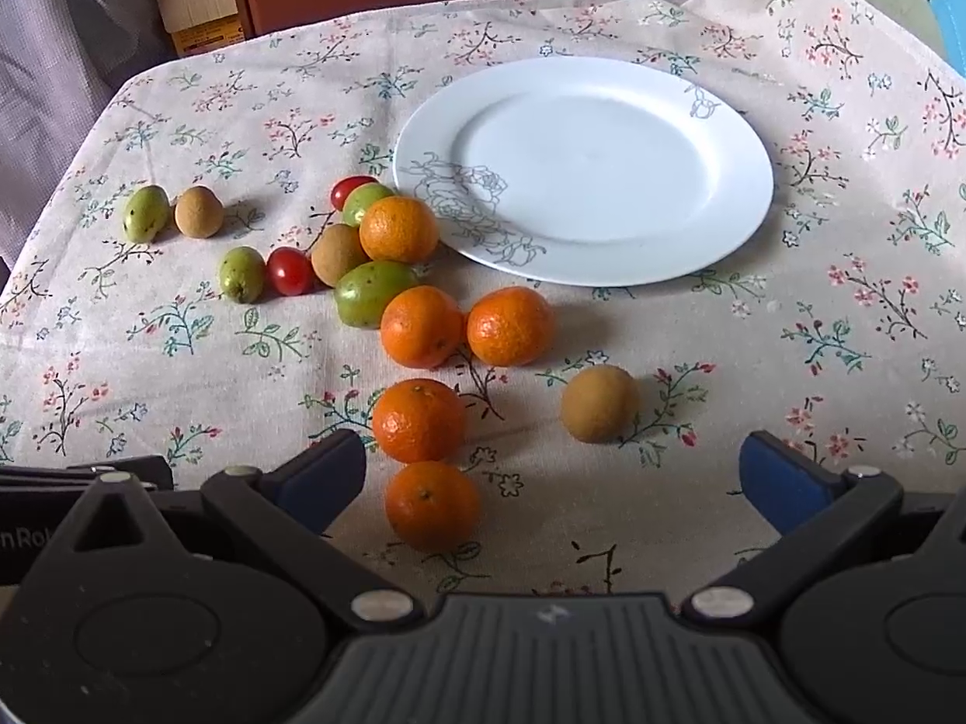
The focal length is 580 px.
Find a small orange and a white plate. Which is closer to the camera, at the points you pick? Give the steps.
Small orange: at (423, 322), depth ≈ 21.3 cm
White plate: at (578, 171), depth ≈ 30.9 cm
Depths: 21.3 < 30.9
Answer: small orange
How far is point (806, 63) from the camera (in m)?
0.39
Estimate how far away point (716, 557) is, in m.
0.18
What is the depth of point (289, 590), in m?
0.06
